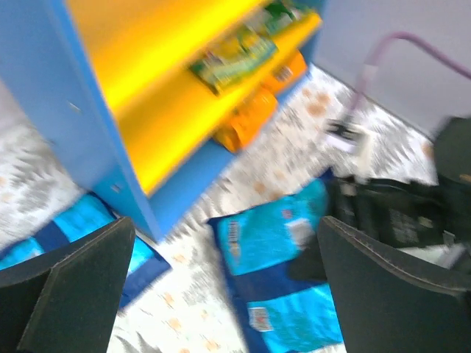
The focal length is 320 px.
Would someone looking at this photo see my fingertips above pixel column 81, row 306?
yes
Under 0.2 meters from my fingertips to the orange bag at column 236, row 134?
no
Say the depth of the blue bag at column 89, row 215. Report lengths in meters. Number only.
0.47
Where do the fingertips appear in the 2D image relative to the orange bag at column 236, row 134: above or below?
below
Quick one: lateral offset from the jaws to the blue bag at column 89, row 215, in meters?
left by 0.21
